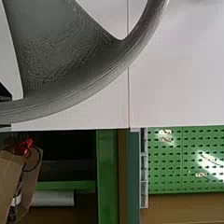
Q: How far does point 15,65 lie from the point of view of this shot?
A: Point 15,65 sits about 396 mm away.
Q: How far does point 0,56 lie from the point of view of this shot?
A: Point 0,56 sits about 391 mm away.
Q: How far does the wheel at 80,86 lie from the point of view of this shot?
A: The wheel at 80,86 sits about 129 mm away.
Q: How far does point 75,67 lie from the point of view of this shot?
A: Point 75,67 sits about 144 mm away.
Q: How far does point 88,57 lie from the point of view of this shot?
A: Point 88,57 sits about 146 mm away.
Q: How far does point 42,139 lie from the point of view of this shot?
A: Point 42,139 sits about 1300 mm away.
